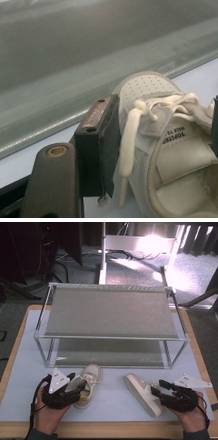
farther from camera: the spot at <121, 41> or the upright shoe seen at <170, 147>? -> The spot at <121, 41> is farther.
farther from camera: the spot at <109, 128> or the spot at <186, 9>? -> The spot at <186, 9> is farther.
farther from camera: the spot at <153, 166> or the spot at <13, 103>? -> The spot at <13, 103> is farther.
farther from camera: the spot at <51, 174> or the spot at <68, 0>? -> The spot at <68, 0> is farther.
How far is the spot at <51, 174> to the spot at <153, 166>, in centimetres? -> Somewhere around 5.8 centimeters.
I'd like to know the distance between the upright shoe seen at <170, 147> and the spot at <109, 128>. Give it in centimetres. -> 6.6 centimeters or so.
